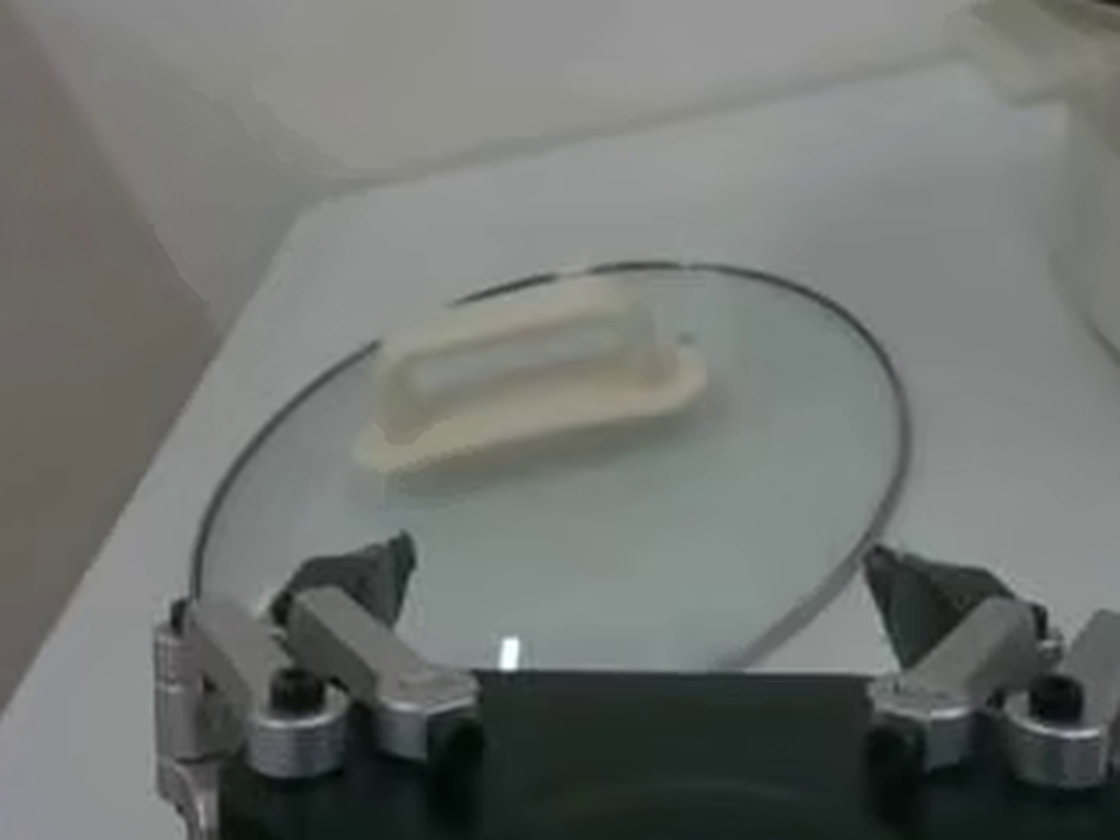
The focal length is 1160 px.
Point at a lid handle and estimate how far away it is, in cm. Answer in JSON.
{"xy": [544, 362], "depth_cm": 43.7}
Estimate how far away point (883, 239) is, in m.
0.55
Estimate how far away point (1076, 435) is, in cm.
39.9
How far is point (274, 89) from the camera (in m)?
0.76
